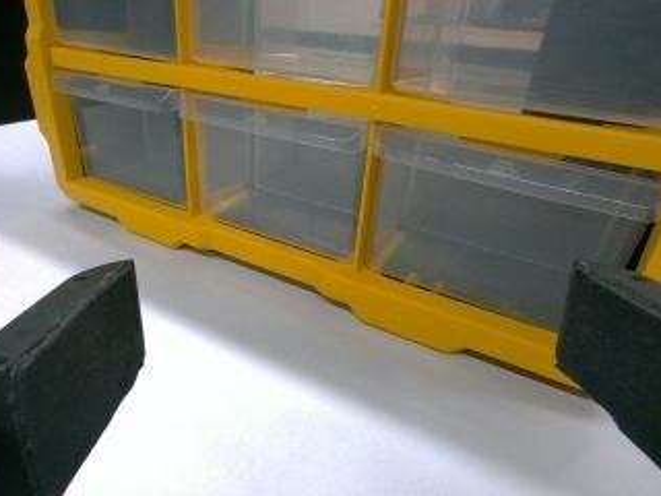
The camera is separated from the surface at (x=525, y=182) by 18.5 cm.
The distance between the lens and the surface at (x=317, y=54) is 21.9 cm.
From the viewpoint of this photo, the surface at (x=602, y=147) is 17.1 cm away.
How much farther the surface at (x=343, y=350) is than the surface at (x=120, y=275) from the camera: 14.3 cm.
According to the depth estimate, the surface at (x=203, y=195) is 28.9 cm from the camera.
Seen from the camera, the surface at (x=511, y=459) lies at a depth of 17.9 cm.
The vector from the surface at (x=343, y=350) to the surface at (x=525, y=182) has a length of 11.4 cm.
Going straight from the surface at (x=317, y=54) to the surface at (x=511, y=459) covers 19.8 cm.
